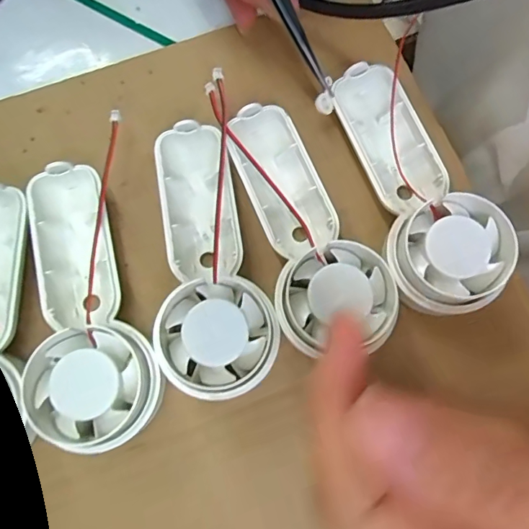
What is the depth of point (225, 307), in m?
0.171
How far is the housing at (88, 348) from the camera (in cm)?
17.8
